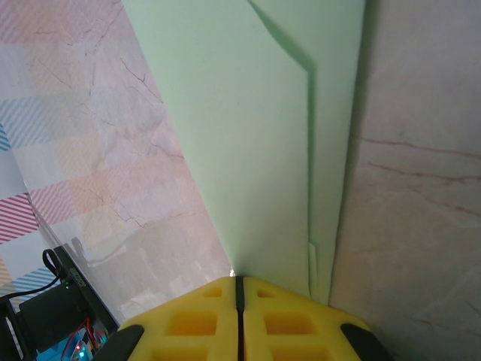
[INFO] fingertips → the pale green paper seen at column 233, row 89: 61 mm
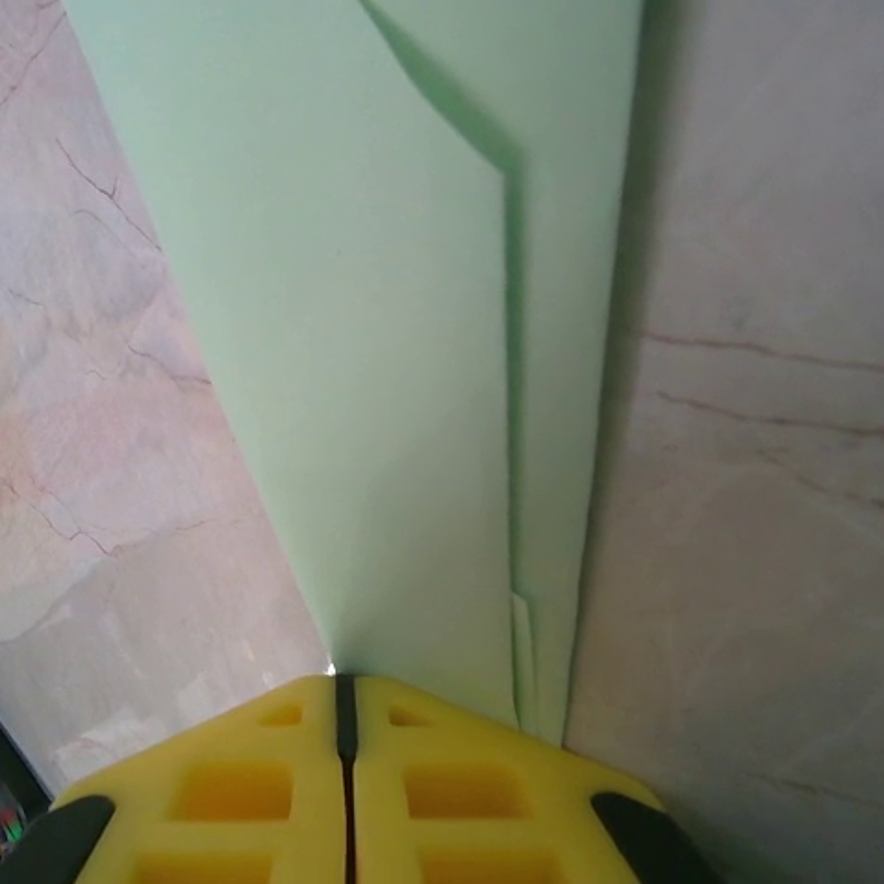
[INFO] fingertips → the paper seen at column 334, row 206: 62 mm
